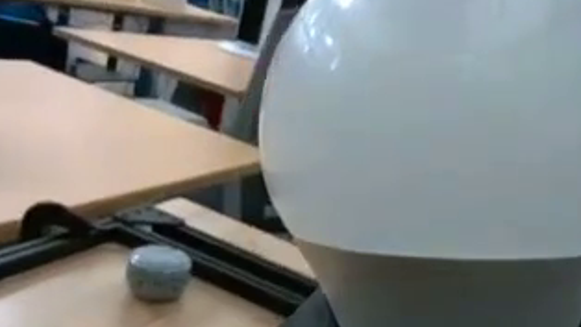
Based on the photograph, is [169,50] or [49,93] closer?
[49,93]

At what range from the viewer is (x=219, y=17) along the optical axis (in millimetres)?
3625

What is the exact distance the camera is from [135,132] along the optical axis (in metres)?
1.275

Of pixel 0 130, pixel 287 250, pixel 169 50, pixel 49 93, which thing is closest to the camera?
pixel 287 250

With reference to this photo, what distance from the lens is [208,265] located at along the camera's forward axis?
70.5 cm

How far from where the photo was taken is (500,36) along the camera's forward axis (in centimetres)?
6.5

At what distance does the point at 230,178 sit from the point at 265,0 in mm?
1681

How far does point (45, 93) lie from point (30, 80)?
10.1cm

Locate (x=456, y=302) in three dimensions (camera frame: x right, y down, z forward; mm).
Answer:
(19, 16, 67)

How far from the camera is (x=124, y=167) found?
1058 millimetres

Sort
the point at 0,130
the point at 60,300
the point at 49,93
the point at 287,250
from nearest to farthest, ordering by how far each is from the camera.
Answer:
1. the point at 60,300
2. the point at 287,250
3. the point at 0,130
4. the point at 49,93

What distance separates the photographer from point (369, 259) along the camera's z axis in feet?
0.228

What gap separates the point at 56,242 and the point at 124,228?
3.19 inches

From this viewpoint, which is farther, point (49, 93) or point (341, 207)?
point (49, 93)

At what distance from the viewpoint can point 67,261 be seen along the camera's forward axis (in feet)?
2.228

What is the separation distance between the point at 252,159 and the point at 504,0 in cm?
122.1

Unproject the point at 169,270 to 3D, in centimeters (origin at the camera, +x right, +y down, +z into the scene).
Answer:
(-11.9, 10.9, 63.0)

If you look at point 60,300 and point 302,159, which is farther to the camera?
point 60,300

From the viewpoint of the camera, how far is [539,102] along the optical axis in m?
0.063

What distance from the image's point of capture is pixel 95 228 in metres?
0.716

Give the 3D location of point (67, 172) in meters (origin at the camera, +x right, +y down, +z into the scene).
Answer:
(-0.329, 0.017, 0.982)
